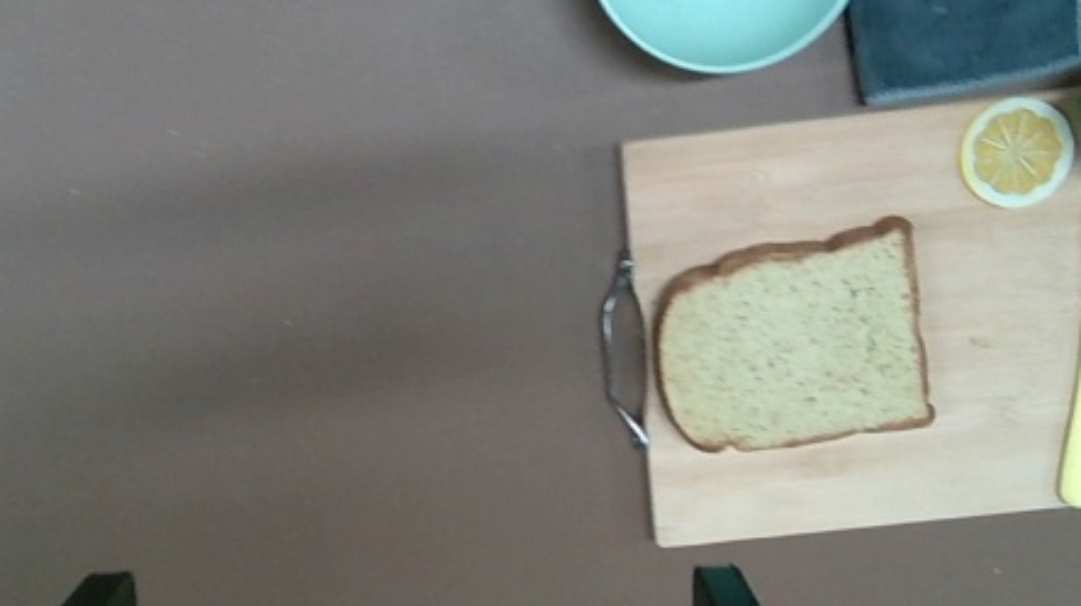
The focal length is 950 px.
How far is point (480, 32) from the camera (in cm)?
49.5
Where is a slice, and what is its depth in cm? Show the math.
Position in the image: (785, 344)
Edges: (655, 359), (920, 319)
Span in pixels = √((920 - 655)² + (359 - 319)²) = 268 px
Real span ≈ 14.7 cm
Distance = focal length · real span / span in pixels = 950 · 14.7 / 268 = 52.1 cm
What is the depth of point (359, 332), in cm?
52.9
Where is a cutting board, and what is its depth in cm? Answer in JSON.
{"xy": [1001, 271], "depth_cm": 50.7}
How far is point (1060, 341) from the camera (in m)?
0.514
